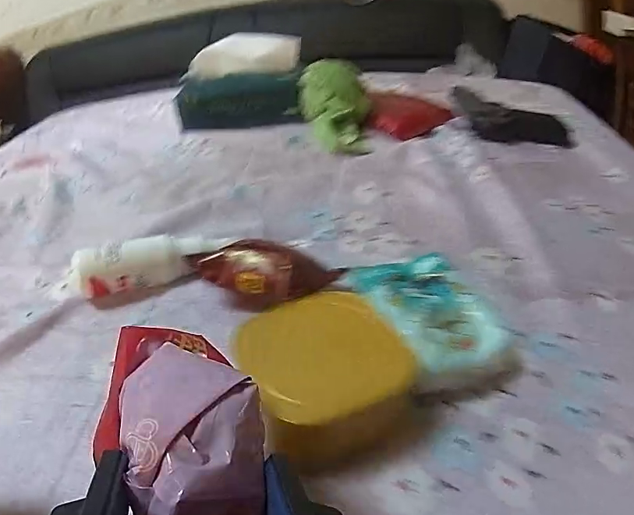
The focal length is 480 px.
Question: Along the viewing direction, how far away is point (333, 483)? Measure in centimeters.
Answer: Roughly 16.5 cm.

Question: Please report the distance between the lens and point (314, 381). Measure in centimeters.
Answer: Roughly 16.9 cm from the viewpoint.

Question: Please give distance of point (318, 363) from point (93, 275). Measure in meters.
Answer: About 0.151 m, straight-line.

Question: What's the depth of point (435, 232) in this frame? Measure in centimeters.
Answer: Point (435, 232) sits about 31.1 cm away.

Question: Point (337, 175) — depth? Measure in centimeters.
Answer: Around 38.8 cm.

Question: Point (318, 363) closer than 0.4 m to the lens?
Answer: Yes

